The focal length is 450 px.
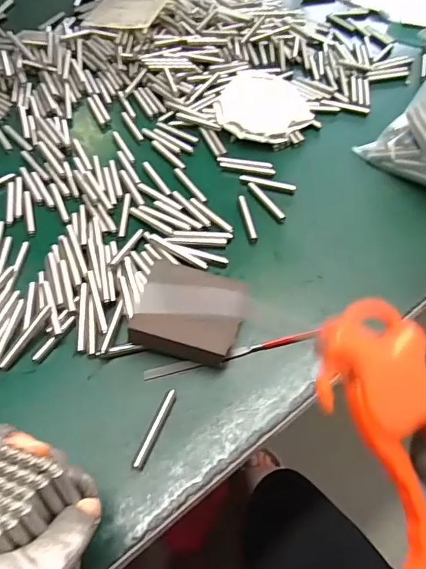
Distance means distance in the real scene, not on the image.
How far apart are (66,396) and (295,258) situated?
0.231 m

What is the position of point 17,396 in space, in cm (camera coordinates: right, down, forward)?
(-15.0, 8.6, 34.4)

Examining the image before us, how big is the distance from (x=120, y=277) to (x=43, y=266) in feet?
0.246

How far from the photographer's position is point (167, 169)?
48.8cm

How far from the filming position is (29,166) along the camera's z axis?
48.8 centimetres

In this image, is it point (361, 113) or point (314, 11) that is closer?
point (361, 113)

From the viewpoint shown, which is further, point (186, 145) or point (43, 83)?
point (43, 83)

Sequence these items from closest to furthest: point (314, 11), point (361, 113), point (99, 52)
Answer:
point (361, 113)
point (99, 52)
point (314, 11)

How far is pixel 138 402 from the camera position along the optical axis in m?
0.335

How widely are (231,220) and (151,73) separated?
27.4cm

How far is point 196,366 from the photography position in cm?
35.2

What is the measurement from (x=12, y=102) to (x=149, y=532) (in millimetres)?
517

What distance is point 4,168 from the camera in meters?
0.490

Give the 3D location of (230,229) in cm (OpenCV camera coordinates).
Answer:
(1.7, -5.2, 42.9)

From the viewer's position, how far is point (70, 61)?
605mm

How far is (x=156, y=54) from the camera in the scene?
1.984ft

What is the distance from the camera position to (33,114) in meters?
0.543

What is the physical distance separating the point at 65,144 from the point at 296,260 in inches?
11.35

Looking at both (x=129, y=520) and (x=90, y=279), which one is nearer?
(x=129, y=520)

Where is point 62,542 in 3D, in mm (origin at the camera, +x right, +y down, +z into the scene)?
(-74, 127, 222)

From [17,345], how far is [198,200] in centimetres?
21.7

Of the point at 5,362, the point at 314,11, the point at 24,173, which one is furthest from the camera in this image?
the point at 314,11
